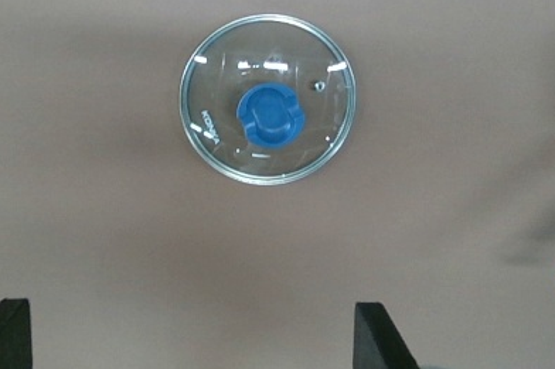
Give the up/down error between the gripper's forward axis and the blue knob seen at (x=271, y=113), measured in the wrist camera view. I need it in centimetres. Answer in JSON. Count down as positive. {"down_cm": -2.6}
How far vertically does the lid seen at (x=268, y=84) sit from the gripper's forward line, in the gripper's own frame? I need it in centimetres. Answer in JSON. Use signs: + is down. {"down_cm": -5.2}
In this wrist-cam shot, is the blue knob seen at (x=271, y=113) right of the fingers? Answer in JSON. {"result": true}
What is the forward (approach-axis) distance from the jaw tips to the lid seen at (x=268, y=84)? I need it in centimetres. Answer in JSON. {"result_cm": 33.0}
